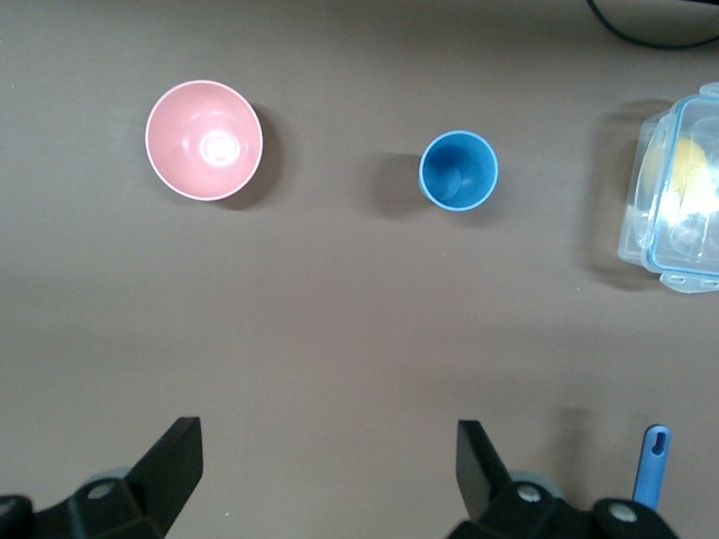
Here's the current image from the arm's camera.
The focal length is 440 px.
Pixel x=470, y=248 sits five hundred seventy-two millimetres from the camera.
distance from pixel x=485, y=90 to pixel x=200, y=407 is roughly five hundred sixty-four millimetres
Taking depth into account, pixel x=682, y=182 and pixel x=657, y=484 are three hundred sixty-three millimetres apart.
Of the pair pixel x=682, y=182 and pixel x=63, y=426, the one farther out is pixel x=63, y=426.
Relative to the camera, pixel x=200, y=407 sits at a depth of five hundred ninety-three millimetres.
Looking through the camera, pixel x=620, y=25 is about five hundred forty millimetres away.
Pixel x=657, y=484 lies at roughly five hundred nineteen millimetres from the camera.
The distance separating pixel x=620, y=25 and pixel x=470, y=248 is roughly three hundred thirty-five millimetres.
